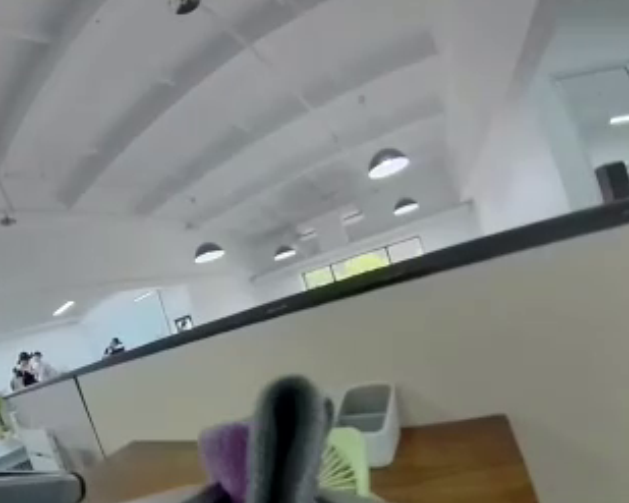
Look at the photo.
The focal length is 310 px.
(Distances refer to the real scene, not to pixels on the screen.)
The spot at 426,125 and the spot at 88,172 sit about 5.2 m from each other.
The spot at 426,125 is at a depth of 5.2 m.
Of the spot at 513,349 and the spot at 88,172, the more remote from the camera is the spot at 88,172.
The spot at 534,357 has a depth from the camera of 0.4 m.
